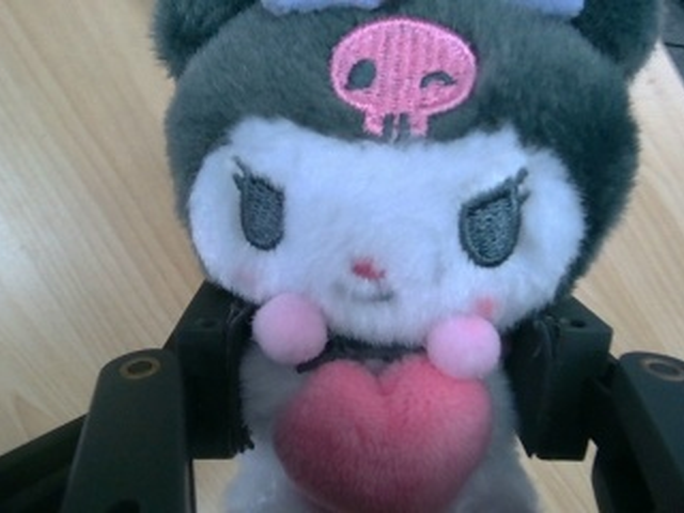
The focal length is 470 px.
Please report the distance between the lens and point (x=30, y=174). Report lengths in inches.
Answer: 11.4
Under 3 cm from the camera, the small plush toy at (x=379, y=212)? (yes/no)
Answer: no
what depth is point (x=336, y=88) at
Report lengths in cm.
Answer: 6.1
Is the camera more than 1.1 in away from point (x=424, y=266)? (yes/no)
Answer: yes
